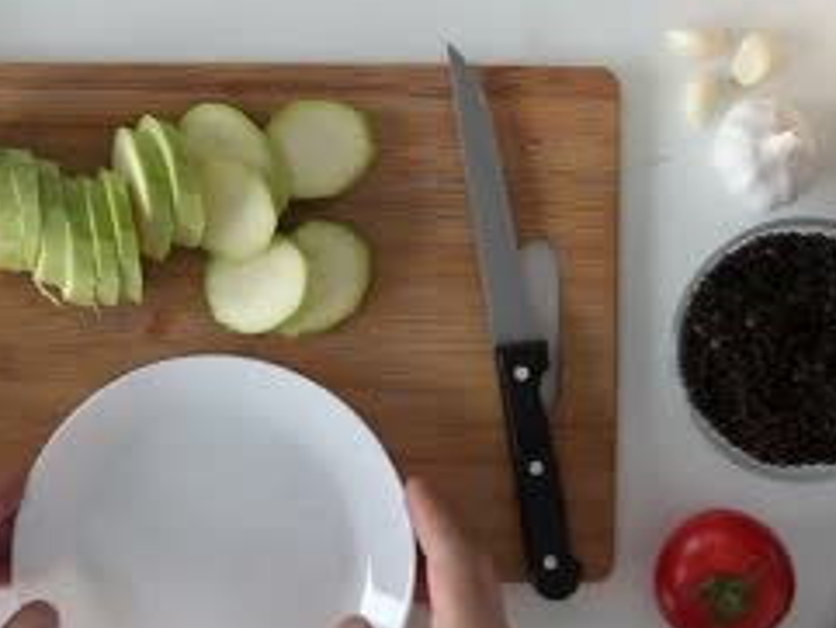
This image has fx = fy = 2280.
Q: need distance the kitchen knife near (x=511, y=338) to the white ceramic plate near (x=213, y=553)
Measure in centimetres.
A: approx. 16.8 centimeters
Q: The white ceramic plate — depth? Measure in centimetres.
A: approx. 103.8 centimeters
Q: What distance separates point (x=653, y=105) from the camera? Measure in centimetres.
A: approx. 106.8 centimeters
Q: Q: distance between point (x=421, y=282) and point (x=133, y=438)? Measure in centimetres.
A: approx. 15.0 centimeters
